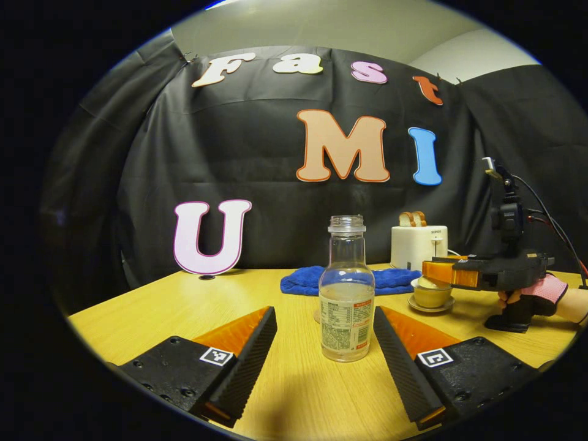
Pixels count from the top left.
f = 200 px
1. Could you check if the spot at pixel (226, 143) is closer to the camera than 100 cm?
Yes
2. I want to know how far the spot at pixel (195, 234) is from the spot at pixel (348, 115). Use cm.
About 77.2 cm
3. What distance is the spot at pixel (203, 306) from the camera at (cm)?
About 35.2 cm
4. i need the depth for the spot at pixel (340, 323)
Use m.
About 0.169 m
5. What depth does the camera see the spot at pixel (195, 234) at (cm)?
About 65.1 cm
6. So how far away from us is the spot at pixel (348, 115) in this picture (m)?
About 0.653 m
